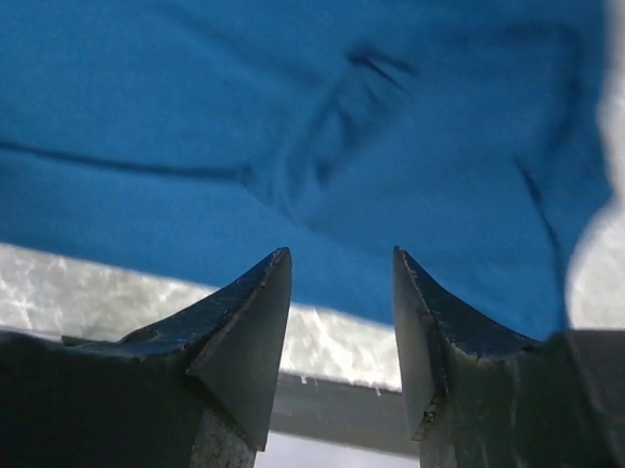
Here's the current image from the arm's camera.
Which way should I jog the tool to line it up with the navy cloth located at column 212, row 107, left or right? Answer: left
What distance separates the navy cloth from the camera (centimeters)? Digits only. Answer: 27.7
